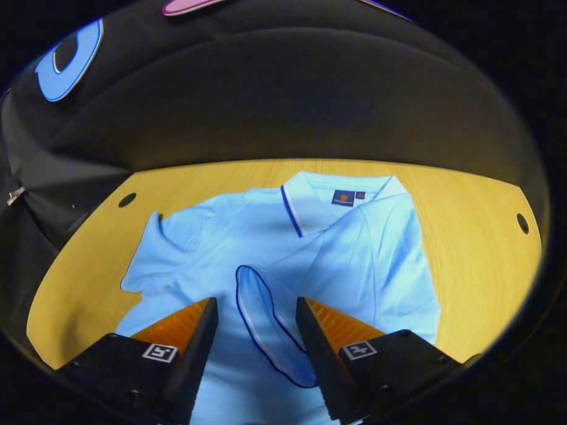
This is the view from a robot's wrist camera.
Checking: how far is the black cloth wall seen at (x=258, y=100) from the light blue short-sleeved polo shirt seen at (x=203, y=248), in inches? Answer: 9 in.
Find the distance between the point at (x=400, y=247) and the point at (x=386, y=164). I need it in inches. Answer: 7 in.
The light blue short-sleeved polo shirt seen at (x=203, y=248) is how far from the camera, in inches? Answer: 8 in.
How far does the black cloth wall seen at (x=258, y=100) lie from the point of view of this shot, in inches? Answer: 9 in.
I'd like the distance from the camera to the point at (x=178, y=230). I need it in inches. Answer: 9 in.
